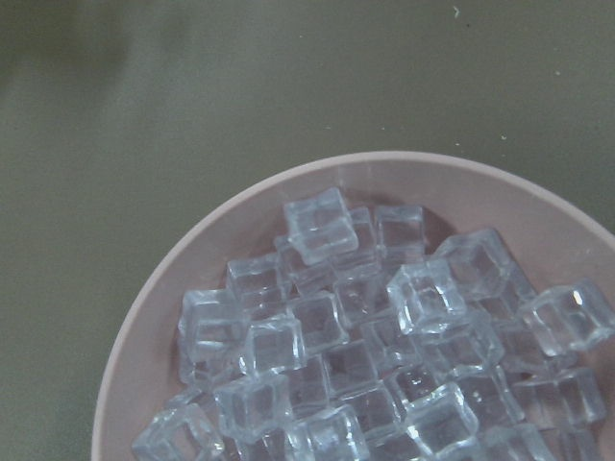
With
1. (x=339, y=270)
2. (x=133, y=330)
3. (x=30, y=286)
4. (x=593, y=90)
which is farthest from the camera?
(x=30, y=286)

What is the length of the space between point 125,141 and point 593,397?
0.282m

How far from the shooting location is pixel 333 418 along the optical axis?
181 millimetres

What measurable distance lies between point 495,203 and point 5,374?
0.289 m

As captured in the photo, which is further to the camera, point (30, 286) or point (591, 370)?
point (30, 286)

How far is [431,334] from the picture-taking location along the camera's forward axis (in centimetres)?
17.8

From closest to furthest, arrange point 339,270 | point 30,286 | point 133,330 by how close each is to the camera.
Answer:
point 133,330, point 339,270, point 30,286

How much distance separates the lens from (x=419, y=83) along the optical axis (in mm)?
266

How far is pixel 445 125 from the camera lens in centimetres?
25.8

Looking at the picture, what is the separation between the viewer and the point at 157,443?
17.2cm

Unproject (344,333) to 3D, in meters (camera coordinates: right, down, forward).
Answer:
(0.015, 0.042, 0.186)

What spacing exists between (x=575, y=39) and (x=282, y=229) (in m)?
0.212

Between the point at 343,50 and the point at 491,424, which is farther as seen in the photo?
the point at 343,50

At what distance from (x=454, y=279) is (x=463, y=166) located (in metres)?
0.048

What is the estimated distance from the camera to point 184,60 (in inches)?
11.55

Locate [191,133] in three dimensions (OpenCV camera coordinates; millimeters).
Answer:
(-73, -63, 282)

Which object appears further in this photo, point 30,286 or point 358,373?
point 30,286

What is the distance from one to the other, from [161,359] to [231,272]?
4.4cm

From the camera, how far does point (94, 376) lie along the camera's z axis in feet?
0.854

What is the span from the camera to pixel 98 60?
30.4 cm

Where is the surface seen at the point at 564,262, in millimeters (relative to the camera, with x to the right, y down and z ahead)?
(92, 11, 159)

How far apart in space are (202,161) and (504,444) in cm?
21.6

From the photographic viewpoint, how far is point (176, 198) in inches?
10.83
